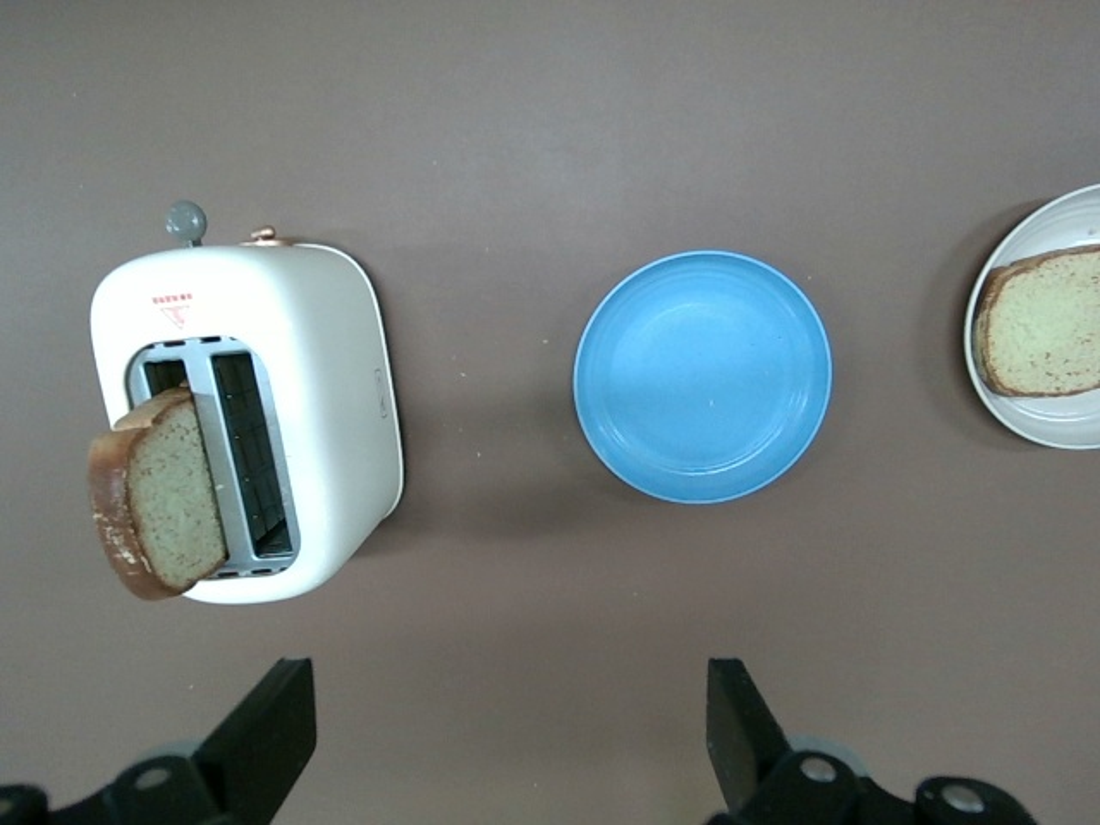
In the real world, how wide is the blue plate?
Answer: Maybe 19.8 centimetres.
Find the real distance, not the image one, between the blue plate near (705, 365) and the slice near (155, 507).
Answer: Roughly 38.7 centimetres.
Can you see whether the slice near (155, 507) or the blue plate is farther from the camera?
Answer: The more distant is the blue plate.
